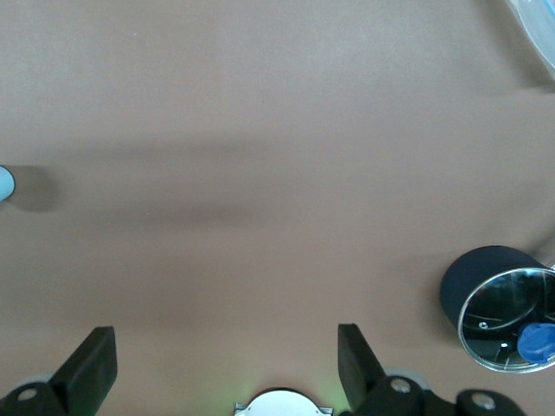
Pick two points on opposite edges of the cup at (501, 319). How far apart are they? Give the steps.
Actual size ≈ 18.7 cm
Opposite edges: (501, 245), (501, 371)
Apparent size = 371 - 245 = 126 px
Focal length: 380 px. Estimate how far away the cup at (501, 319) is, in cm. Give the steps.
Depth = focal length × actual size / apparent size = 380 × 18.7 / 126 = 56.4 cm
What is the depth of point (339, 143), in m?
0.57
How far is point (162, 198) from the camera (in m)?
0.61
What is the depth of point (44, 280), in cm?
67.4
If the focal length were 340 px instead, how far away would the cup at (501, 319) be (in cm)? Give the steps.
Depth = focal length × actual size / apparent size = 340 × 18.7 / 126 = 50.5 cm
